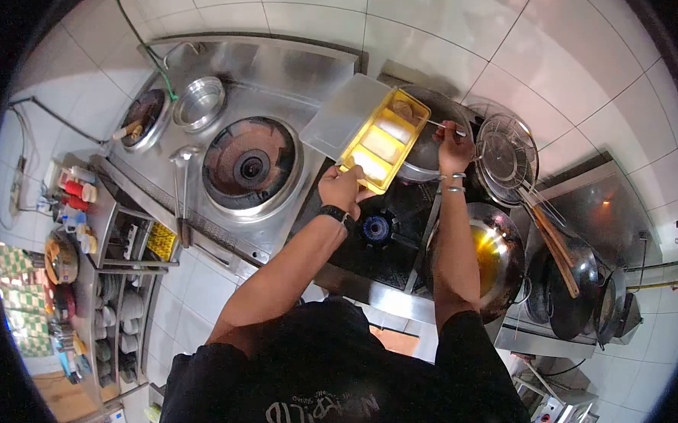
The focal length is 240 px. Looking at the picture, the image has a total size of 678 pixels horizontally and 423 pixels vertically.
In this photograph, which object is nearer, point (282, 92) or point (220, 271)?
point (282, 92)

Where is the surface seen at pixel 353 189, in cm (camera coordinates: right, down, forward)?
(2.5, -3.7, 39.7)

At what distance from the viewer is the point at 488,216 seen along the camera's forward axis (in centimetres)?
63.2

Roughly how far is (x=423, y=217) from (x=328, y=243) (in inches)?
18.15

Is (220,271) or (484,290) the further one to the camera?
(220,271)

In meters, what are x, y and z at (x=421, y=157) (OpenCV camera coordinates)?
(0.267, -0.176, 0.718)

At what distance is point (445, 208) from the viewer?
0.432 metres

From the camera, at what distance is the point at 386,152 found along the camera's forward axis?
0.502 metres

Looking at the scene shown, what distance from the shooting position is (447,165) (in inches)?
16.88

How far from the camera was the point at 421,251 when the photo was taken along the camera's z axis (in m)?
0.709

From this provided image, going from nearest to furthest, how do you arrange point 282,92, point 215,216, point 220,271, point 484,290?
point 484,290 < point 215,216 < point 282,92 < point 220,271

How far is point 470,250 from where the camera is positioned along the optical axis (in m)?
0.403

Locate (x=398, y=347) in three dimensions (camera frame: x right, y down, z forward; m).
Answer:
(0.363, 0.857, 1.259)

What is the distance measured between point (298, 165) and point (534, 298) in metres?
1.137

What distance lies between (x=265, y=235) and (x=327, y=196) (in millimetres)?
489

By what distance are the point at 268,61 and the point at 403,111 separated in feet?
2.911

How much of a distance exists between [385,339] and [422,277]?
2.893 ft

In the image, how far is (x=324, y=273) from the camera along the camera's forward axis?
2.260 feet

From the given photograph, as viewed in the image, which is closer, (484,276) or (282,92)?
(484,276)

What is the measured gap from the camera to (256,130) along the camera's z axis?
855 mm

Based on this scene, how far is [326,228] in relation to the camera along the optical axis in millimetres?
370

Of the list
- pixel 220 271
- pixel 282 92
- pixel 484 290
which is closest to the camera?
pixel 484 290

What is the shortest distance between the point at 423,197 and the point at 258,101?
0.791 metres
